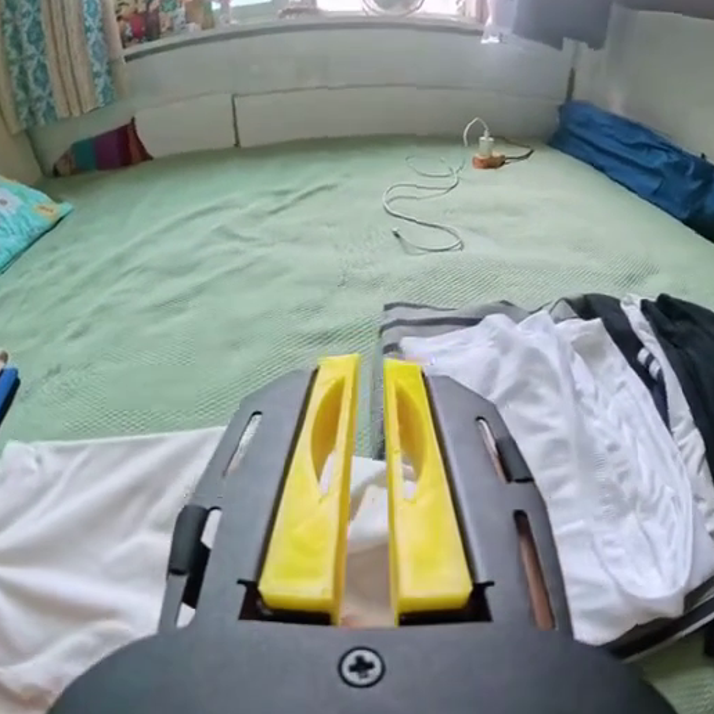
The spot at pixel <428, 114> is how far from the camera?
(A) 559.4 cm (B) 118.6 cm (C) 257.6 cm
B
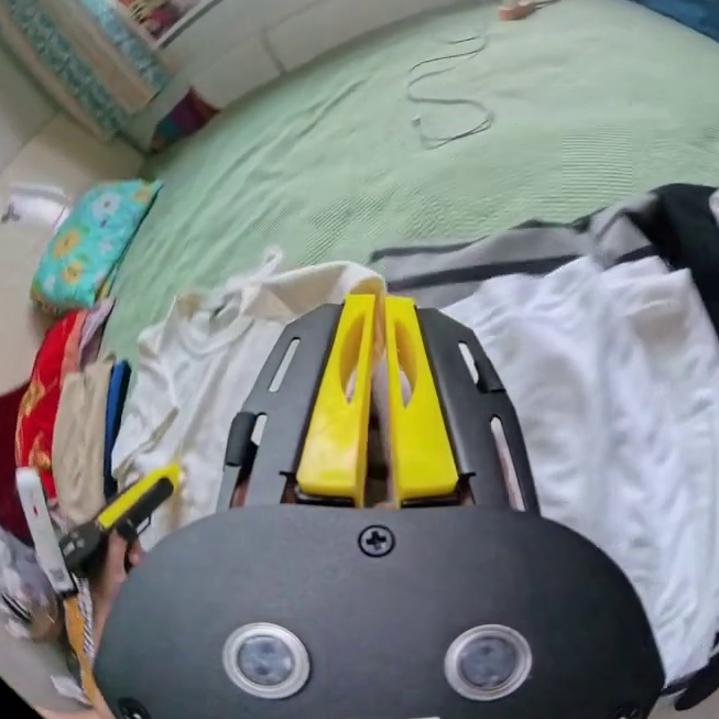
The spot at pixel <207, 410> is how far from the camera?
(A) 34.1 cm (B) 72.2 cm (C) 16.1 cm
A
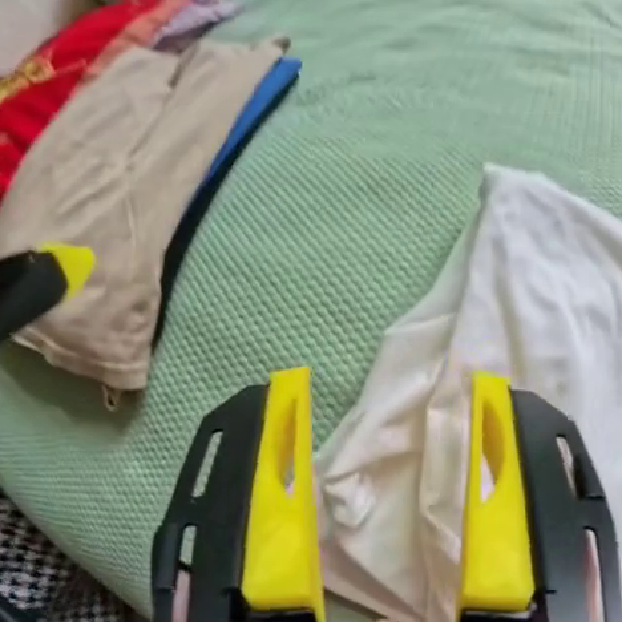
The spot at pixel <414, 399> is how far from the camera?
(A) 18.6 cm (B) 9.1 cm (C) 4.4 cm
A
